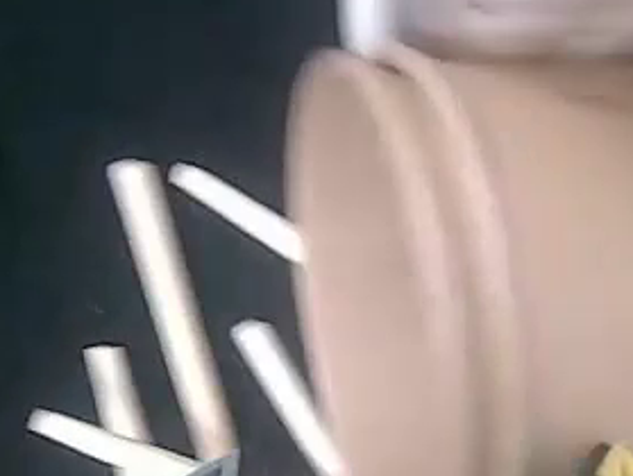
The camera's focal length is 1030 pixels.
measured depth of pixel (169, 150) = 189 mm
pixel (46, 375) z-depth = 186 mm
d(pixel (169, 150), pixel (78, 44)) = 24 mm
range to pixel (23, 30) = 190 mm
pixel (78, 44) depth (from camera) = 190 mm
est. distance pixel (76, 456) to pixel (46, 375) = 16 mm
